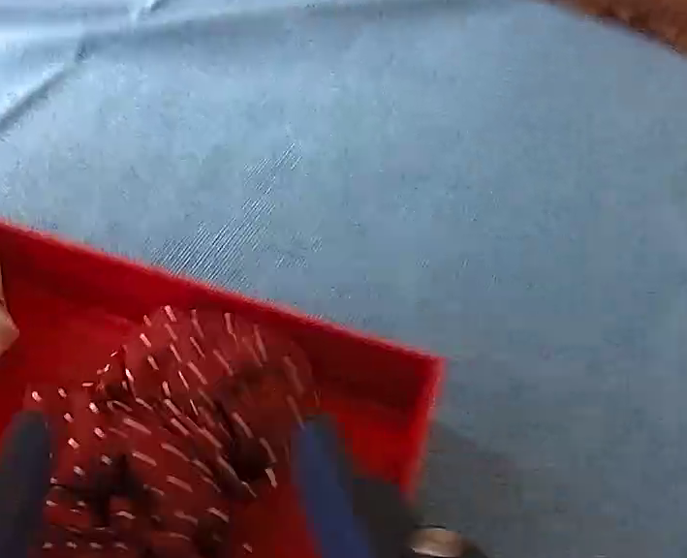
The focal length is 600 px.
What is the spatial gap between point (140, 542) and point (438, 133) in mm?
214

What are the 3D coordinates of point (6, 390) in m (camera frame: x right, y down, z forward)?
(-0.110, 0.039, 0.171)

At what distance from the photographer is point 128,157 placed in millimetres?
243

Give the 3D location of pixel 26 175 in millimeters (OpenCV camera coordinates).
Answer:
(-138, -46, 232)

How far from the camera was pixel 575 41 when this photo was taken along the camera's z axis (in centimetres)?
33.3

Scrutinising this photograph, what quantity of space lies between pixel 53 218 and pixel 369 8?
215 mm

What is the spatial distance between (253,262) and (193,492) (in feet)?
0.348

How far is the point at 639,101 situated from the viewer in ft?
0.993

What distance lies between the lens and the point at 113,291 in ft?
0.598

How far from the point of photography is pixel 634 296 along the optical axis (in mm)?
226

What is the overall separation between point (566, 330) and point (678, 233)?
90 mm

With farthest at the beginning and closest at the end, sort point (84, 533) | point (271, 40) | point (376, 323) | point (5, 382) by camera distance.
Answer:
point (271, 40) → point (376, 323) → point (5, 382) → point (84, 533)

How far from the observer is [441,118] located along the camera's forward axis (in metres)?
0.273

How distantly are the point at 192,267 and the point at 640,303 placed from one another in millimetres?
182

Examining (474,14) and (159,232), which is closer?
(159,232)

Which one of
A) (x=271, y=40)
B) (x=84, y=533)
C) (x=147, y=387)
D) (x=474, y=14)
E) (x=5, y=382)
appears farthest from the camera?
(x=474, y=14)

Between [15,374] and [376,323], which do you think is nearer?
[15,374]

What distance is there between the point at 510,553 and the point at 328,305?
0.106 meters

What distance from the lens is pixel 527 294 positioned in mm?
223

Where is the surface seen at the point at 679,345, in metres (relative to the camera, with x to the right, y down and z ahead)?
(0.142, 0.026, 0.216)

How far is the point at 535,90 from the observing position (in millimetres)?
295

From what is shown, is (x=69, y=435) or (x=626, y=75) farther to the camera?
(x=626, y=75)

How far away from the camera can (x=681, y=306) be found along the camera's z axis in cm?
22.6
